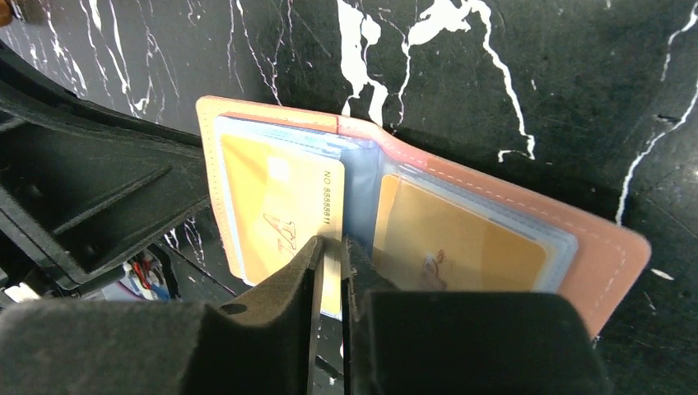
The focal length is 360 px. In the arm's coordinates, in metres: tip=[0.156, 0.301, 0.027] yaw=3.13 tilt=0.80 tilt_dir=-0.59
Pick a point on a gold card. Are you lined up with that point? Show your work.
Gold card: pixel (272, 206)
Where the gripper would land, going straight down: (333, 241)
Gap right in the image ≈ -0.028 m
Gap up in the image ≈ 0.011 m
Image right, in the arm's axes = (cos(yaw), sin(yaw)) = (cos(3.13), sin(3.13)) = (-1.000, 0.012)
Image up, in the arm's axes = (-sin(yaw), cos(yaw)) = (-0.012, -1.000)
Move = gap right × image right + gap up × image up = -0.028 × (-1.000, 0.012) + 0.011 × (-0.012, -1.000) = (0.028, -0.011) m
Goal = tip + move = (0.156, 0.301) + (0.028, -0.011) = (0.184, 0.290) m
Length of the move = √(0.028² + (-0.011)²) = 0.030 m
Lined up (within 0.02 m)? 0.030 ≥ 0.02, so no
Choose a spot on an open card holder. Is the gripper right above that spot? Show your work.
Open card holder: pixel (593, 263)
Where the gripper would land, going straight down: (333, 241)
Gap right in the image ≈ 0.087 m
Gap up in the image ≈ 0.025 m (measured parallel to the ground, though from here the point appears below the landing spot)
Image right, in the arm's axes = (cos(yaw), sin(yaw)) = (cos(3.13), sin(3.13)) = (-1.000, 0.012)
Image up, in the arm's axes = (-sin(yaw), cos(yaw)) = (-0.012, -1.000)
Move = gap right × image right + gap up × image up = 0.087 × (-1.000, 0.012) + 0.025 × (-0.012, -1.000) = (-0.087, -0.024) m
Goal = tip + move = (0.156, 0.301) + (-0.087, -0.024) = (0.069, 0.277) m
Length of the move = √((-0.087)² + (-0.024)²) = 0.090 m
Lined up (within 0.02 m)? 0.090 ≥ 0.02, so no
